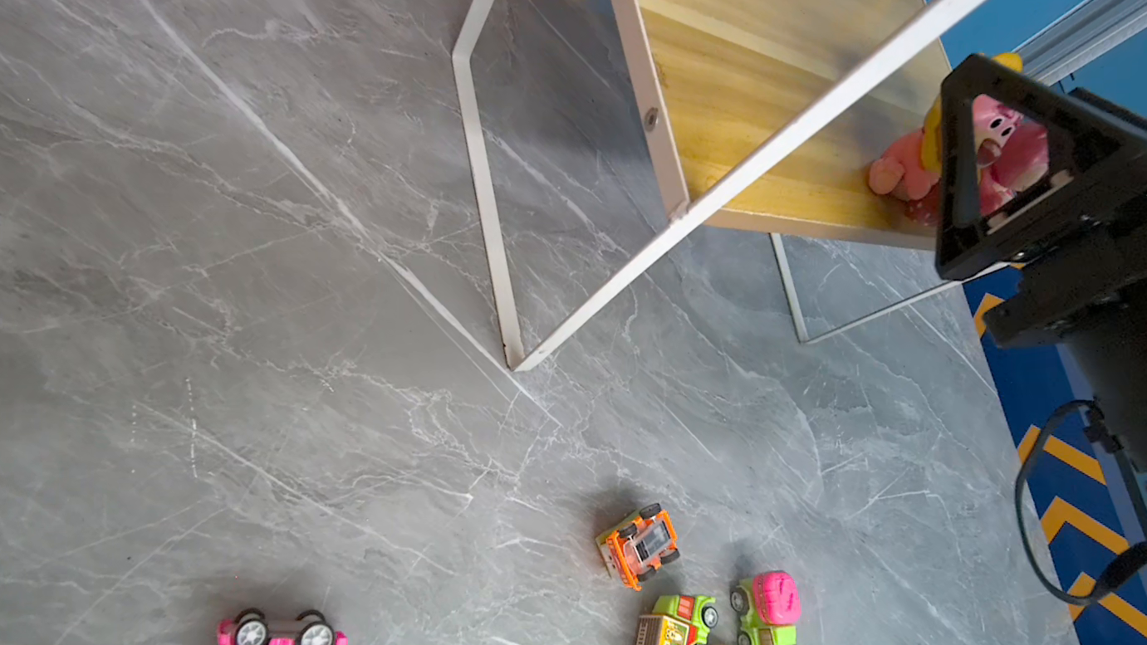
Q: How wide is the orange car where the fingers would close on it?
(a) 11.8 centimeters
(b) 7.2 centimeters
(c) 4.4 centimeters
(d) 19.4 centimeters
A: (c)
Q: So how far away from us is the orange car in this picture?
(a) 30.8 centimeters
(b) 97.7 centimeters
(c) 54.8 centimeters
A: (a)
